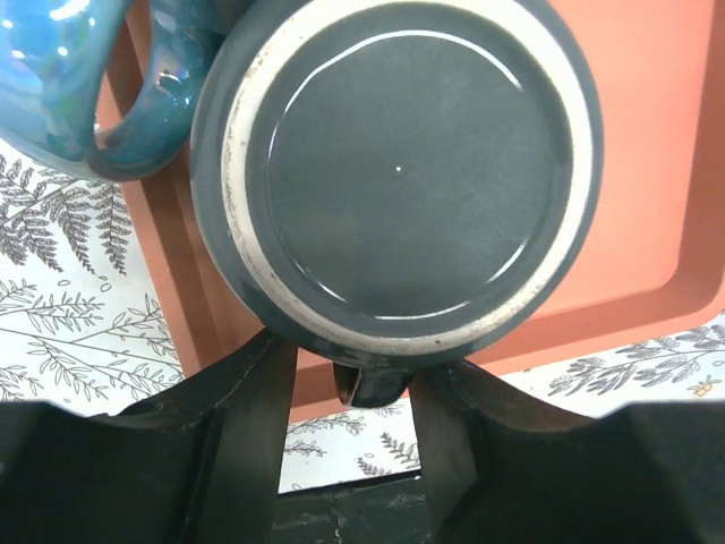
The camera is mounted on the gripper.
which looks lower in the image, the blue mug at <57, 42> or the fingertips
the fingertips
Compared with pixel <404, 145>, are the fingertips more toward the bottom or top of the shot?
bottom
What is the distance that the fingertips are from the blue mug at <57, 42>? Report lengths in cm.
about 10.9 centimeters
